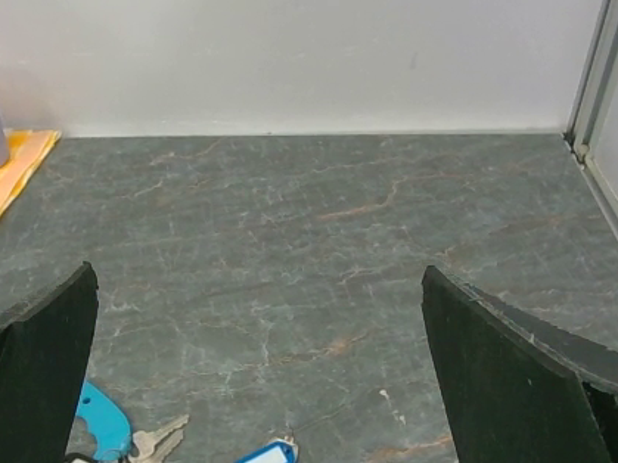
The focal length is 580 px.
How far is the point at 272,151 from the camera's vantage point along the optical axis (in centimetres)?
71.5

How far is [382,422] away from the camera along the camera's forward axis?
438 mm

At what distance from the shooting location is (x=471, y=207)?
0.622 metres

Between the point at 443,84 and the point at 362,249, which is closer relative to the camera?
the point at 362,249

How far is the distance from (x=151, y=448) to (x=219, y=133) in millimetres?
449

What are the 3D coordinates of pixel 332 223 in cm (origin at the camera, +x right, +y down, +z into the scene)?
(2.4, -0.9, 60.9)

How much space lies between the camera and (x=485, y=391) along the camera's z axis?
4.47 inches

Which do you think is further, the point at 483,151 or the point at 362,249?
the point at 483,151

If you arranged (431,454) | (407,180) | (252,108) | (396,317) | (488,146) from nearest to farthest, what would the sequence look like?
(431,454) → (396,317) → (407,180) → (488,146) → (252,108)

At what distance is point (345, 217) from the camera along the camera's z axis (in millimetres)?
616

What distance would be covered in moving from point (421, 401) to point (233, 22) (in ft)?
1.576

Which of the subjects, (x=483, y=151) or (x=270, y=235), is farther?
(x=483, y=151)

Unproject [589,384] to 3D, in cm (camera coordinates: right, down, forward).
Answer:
(3.8, 2.1, 8.1)

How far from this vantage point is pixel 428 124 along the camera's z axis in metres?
0.763

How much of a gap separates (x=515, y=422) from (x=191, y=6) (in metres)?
0.669

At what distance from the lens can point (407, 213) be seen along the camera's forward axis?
0.617 m

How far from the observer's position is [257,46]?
701 millimetres

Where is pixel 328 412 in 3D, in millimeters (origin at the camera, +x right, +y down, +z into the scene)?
(14, 136, 446)

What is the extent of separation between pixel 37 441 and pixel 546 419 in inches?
3.59

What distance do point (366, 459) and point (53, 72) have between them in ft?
2.024

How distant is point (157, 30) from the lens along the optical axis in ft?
2.267

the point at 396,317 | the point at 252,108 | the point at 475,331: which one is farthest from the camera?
the point at 252,108

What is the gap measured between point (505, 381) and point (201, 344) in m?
0.417
